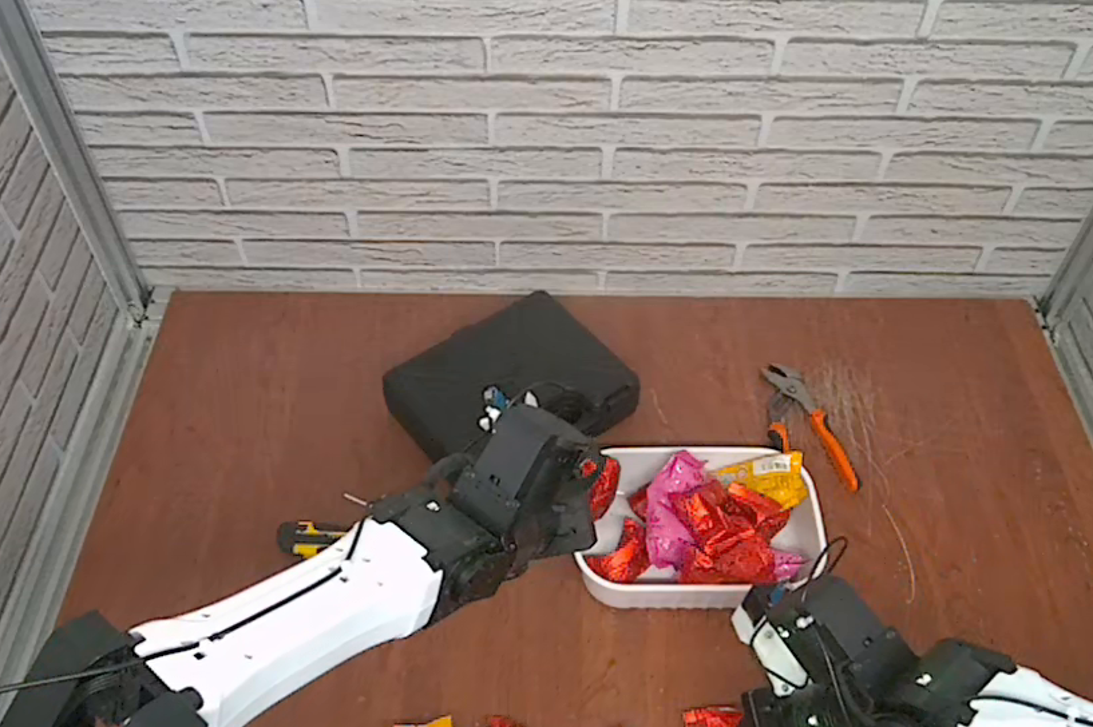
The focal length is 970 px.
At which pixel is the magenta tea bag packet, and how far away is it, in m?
(678, 472), 0.981 m
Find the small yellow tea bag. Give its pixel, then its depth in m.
(777, 475), 0.970 m
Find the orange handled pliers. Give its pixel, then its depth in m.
(788, 388), 1.136 m
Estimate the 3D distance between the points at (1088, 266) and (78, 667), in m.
1.183
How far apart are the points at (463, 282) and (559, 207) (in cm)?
16.9
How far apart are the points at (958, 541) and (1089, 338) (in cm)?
39.2
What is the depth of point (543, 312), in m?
1.160
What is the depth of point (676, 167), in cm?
112.6
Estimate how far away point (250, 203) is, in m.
1.162
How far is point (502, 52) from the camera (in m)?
1.013
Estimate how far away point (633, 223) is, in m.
1.184
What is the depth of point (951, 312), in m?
1.238
